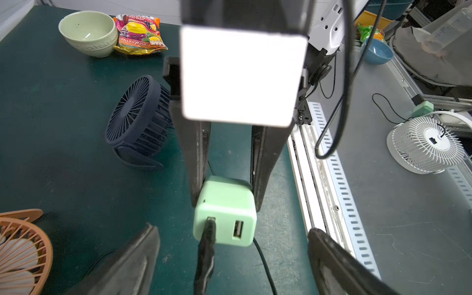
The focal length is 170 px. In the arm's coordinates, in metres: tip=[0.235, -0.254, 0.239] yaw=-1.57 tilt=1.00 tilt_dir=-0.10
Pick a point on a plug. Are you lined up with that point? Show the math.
Plug: at (224, 212)
Where the gripper would land if it went straight down: (230, 237)
Gap right in the picture ≈ -0.005 m
Gap up in the picture ≈ 0.013 m
Picture right, in the arm's axes = (cos(yaw), sin(yaw)) = (cos(-1.57), sin(-1.57)) = (0.001, -1.000)
Picture up, in the arm's axes = (-sin(yaw), cos(yaw)) = (1.000, 0.001)
Move = gap right × picture right + gap up × picture up = -0.005 × (0.001, -1.000) + 0.013 × (1.000, 0.001) = (0.013, 0.005) m
Goal = tip + move = (0.235, -0.254) + (0.013, 0.005) = (0.248, -0.249) m
Distance to move = √(0.013² + 0.005²) = 0.014 m
Lined up (within 0.02 m)? 0.014 < 0.02, so yes
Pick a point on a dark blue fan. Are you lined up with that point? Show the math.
Dark blue fan: at (137, 120)
Where the gripper would land if it went straight down: (230, 237)
Gap right in the picture ≈ -0.130 m
Gap up in the picture ≈ 0.151 m
Picture right, in the arm's axes = (cos(yaw), sin(yaw)) = (cos(-1.57), sin(-1.57)) = (0.001, -1.000)
Picture up, in the arm's axes = (-sin(yaw), cos(yaw)) = (1.000, 0.001)
Move = gap right × picture right + gap up × picture up = -0.130 × (0.001, -1.000) + 0.151 × (1.000, 0.001) = (0.151, 0.130) m
Goal = tip + move = (0.235, -0.254) + (0.151, 0.130) = (0.386, -0.124) m
Distance to move = √(0.151² + 0.130²) = 0.199 m
Lined up (within 0.02 m)? 0.199 ≥ 0.02, so no
